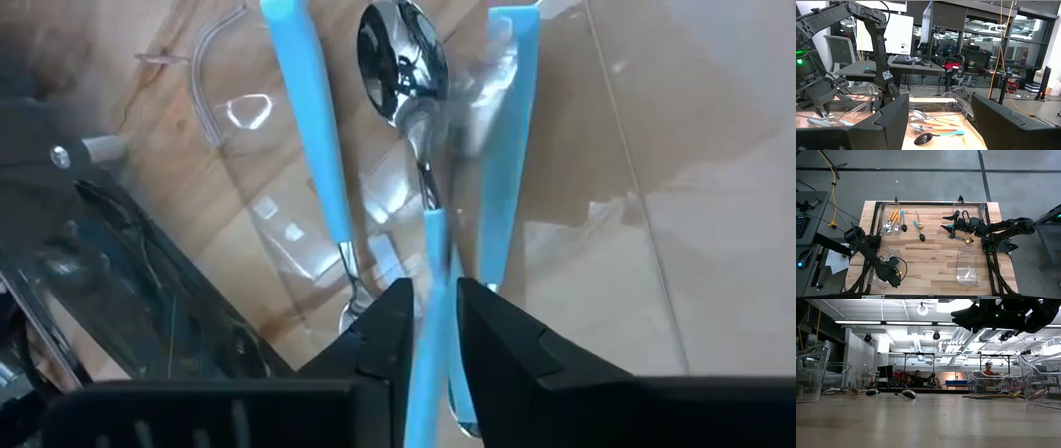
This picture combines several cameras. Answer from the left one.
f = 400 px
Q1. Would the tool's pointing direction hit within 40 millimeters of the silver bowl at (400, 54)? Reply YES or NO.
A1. NO

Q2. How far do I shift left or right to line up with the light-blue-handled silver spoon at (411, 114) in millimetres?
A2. left: 7 millimeters

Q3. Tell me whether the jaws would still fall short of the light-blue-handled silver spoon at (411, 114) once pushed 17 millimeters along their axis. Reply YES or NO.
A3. YES

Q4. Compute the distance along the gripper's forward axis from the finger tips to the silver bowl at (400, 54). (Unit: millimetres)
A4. 36 millimeters

